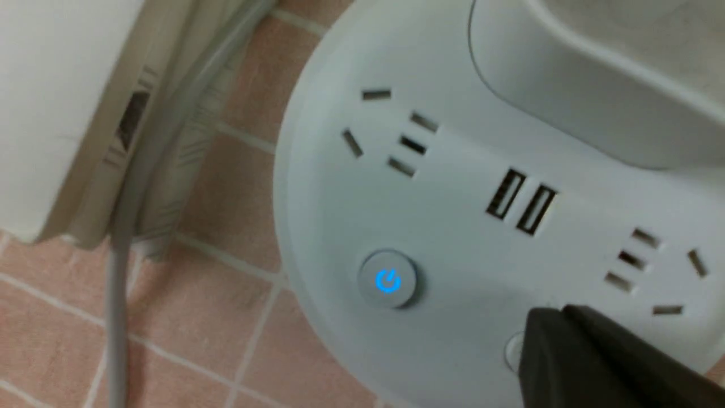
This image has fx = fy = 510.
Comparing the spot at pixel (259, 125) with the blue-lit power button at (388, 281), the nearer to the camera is the blue-lit power button at (388, 281).
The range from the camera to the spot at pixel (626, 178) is 0.13 metres.
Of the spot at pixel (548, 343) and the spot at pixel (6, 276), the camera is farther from the spot at pixel (6, 276).
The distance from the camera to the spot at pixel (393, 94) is 0.14 metres.
